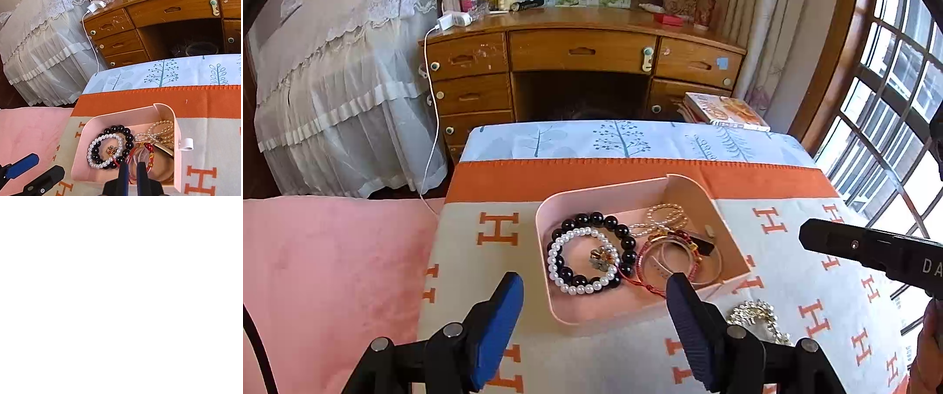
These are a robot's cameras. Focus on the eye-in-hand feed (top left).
Judging from the image, how far is the tray at (88,176) from the spot at (64,14)? Use cm. Digits only.
114.6

Is the spot at (50,55) out past 270 centimeters from the camera? (Y/N)
N

Please compare the spot at (6,69) and the tray at (88,176) and say which is nearer to the camera.
tray at (88,176)

which is deeper the spot at (64,14) or the spot at (69,188)
spot at (64,14)

